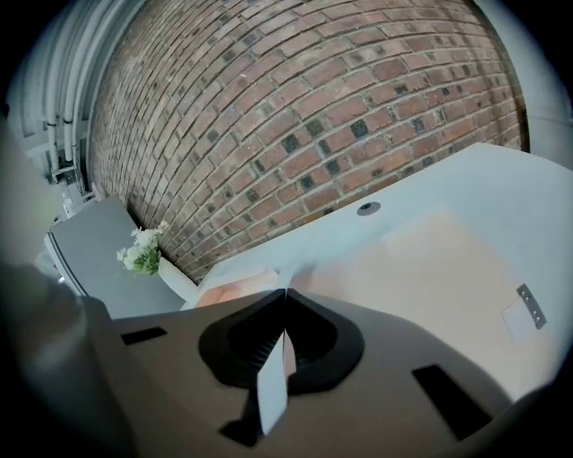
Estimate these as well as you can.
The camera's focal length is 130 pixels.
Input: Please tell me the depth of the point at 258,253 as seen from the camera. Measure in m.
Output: Estimated at 0.466 metres.
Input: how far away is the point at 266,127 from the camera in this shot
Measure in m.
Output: 0.330 metres from the camera.
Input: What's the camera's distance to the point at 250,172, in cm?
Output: That's 40.3 centimetres.
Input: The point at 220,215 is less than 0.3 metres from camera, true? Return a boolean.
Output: false
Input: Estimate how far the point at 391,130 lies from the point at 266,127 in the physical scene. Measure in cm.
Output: 34.9 centimetres
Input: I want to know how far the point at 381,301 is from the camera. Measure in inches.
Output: The point at 381,301 sits about 5.1 inches away.
